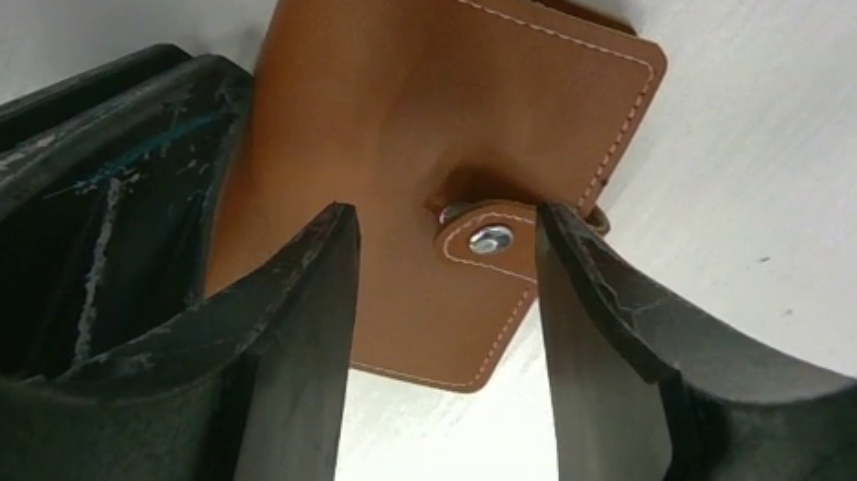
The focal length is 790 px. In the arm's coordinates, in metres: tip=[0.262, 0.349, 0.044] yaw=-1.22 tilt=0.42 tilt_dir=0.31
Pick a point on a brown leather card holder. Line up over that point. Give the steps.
Brown leather card holder: pixel (453, 88)
Going straight down, the gripper lands at: (443, 217)
Error right in the image ≈ 0.002 m
Error up in the image ≈ 0.025 m
Image right, in the arm's axes = (cos(yaw), sin(yaw)) = (cos(-1.22), sin(-1.22)) = (0.344, -0.939)
Image up, in the arm's axes = (-sin(yaw), cos(yaw)) = (0.939, 0.344)
Move = error right × image right + error up × image up = 0.002 × (0.344, -0.939) + 0.025 × (0.939, 0.344) = (0.024, 0.007) m
Goal = tip + move = (0.262, 0.349) + (0.024, 0.007) = (0.286, 0.356) m
Distance to move = √(0.024² + 0.007²) = 0.025 m
Lined up to begin with (within 0.02 m)? 0.025 ≥ 0.02, so no
